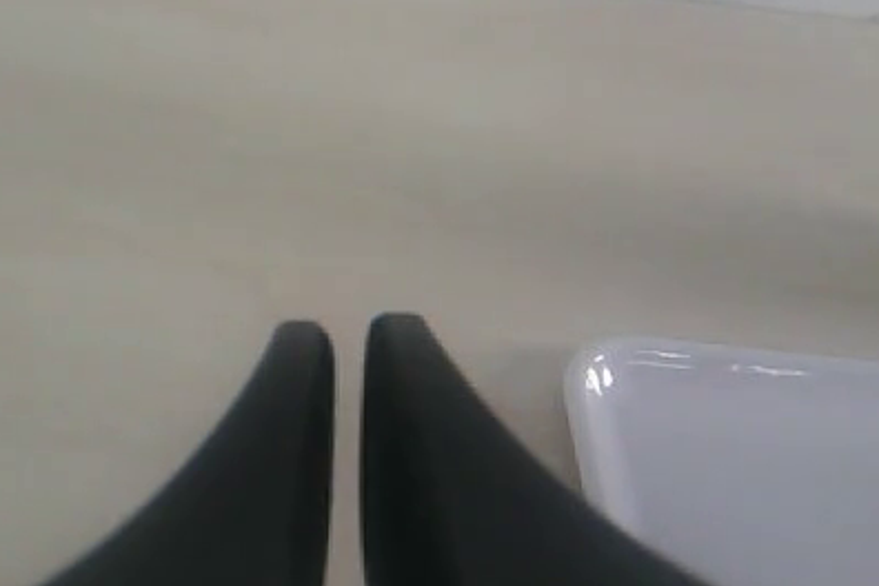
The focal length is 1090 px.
(1) In order to align with the white tray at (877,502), should the arm translate left or right?
[a] right [b] left
Solution: [a] right
(2) vertical distance from gripper axis to the white tray (end-effector frame)?
[a] down: 16 cm [b] up: 16 cm
Solution: [a] down: 16 cm
(3) How deep is the white tray relative to the fingertips, in the gripper's pointing direction?
[a] 13 cm [b] 8 cm [c] 30 cm [d] 19 cm
Solution: [d] 19 cm
